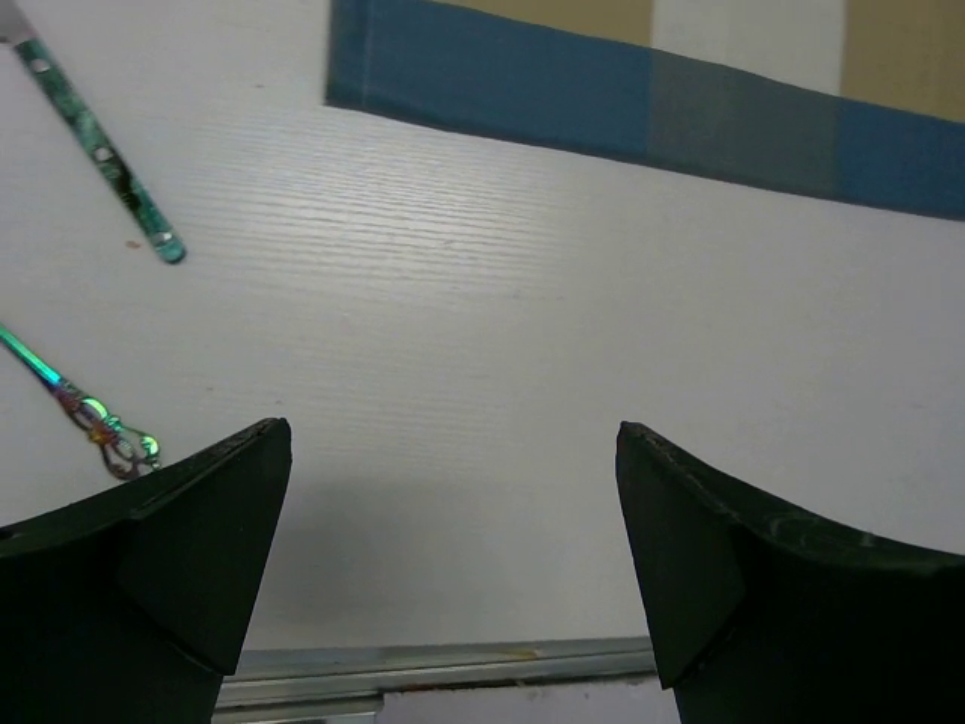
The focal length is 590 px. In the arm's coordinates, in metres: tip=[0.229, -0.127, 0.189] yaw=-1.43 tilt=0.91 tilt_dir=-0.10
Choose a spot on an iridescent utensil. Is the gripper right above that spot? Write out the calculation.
Iridescent utensil: at (128, 451)
Spot straight below the gripper: (368, 396)
Offset right in the image ≈ -0.119 m
Offset up in the image ≈ -0.026 m
Image right, in the arm's axes = (cos(yaw), sin(yaw)) = (cos(-1.43), sin(-1.43)) = (0.140, -0.990)
Image up, in the arm's axes = (-sin(yaw), cos(yaw)) = (0.990, 0.140)
Move = offset right * image right + offset up * image up = -0.119 * (0.140, -0.990) + (-0.026) * (0.990, 0.140) = (-0.042, 0.114) m
Goal = tip + move = (0.229, -0.127) + (-0.042, 0.114) = (0.187, -0.013) m
Distance to move = sqrt((-0.042)^2 + 0.114^2) = 0.121 m
Lined up (within 0.02 m)? 0.121 >= 0.02, so no
